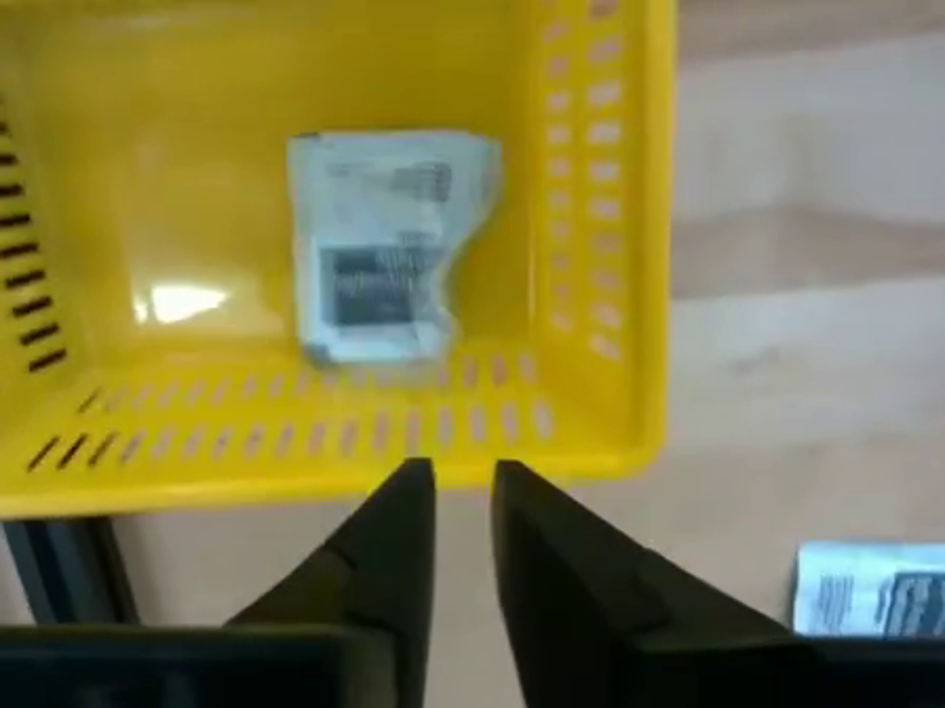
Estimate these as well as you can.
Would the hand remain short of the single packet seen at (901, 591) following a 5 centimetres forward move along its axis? Yep.
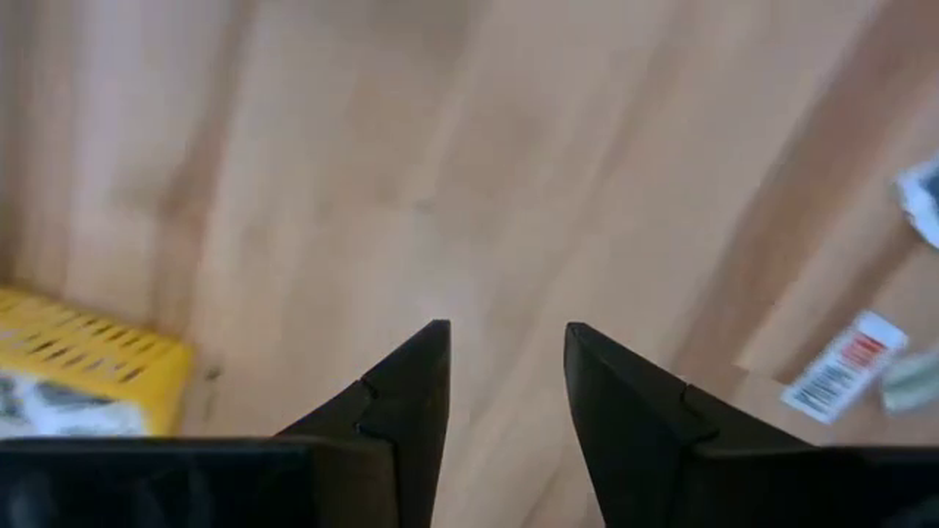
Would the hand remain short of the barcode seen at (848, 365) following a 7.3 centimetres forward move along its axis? Yep.
